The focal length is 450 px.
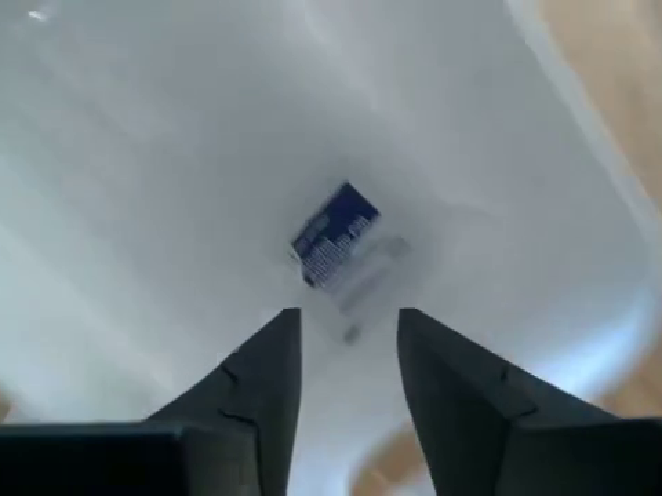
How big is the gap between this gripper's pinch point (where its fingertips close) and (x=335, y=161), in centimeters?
7.9

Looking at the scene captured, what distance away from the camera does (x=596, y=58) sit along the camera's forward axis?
184 mm

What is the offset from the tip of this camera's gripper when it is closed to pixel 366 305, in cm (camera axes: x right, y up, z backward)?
(0.9, -0.4, -7.1)

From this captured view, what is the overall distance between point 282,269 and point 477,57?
0.360 feet

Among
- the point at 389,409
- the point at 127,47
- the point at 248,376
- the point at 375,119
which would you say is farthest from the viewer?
the point at 389,409

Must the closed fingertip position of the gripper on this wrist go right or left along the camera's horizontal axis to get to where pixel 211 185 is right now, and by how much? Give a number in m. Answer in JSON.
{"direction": "left", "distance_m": 0.048}

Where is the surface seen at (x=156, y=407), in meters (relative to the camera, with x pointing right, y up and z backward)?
(-0.068, -0.062, -0.171)

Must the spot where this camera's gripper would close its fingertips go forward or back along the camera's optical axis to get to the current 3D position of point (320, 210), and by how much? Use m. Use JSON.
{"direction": "forward", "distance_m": 0.062}

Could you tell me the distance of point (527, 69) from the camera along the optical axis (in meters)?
0.179

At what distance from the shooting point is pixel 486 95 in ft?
0.582

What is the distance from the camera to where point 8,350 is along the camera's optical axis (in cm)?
15.6

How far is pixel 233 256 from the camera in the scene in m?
0.166

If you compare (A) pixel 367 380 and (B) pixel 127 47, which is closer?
(B) pixel 127 47

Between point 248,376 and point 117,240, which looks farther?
point 117,240

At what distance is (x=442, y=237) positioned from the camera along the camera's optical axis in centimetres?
18.4

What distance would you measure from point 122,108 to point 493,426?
0.147 meters

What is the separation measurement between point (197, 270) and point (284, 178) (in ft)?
0.153

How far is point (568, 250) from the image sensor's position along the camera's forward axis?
0.197 meters

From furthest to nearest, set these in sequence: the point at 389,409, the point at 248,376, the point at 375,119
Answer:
the point at 389,409
the point at 375,119
the point at 248,376

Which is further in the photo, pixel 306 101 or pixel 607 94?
pixel 607 94

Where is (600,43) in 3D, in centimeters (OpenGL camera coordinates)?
(10.7, 8.1, -18.3)

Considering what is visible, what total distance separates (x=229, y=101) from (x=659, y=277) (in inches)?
7.98

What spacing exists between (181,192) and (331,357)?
0.284 ft

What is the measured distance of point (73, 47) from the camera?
0.144 meters

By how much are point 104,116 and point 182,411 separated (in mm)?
125

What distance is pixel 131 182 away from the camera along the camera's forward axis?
0.155 meters

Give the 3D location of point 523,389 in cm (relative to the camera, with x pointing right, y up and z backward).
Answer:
(2.8, -2.1, -6.8)
